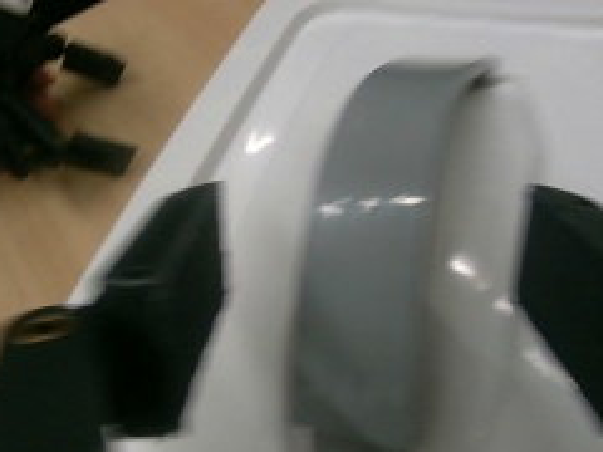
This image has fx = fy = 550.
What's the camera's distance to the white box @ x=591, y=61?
approximately 333 mm
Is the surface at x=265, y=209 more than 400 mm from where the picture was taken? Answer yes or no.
no
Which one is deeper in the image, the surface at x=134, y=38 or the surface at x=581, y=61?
the surface at x=134, y=38
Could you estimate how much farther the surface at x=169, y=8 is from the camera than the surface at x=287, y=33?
approximately 72 mm
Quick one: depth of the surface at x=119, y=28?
approximately 455 mm
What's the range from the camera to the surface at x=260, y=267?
approximately 282 mm
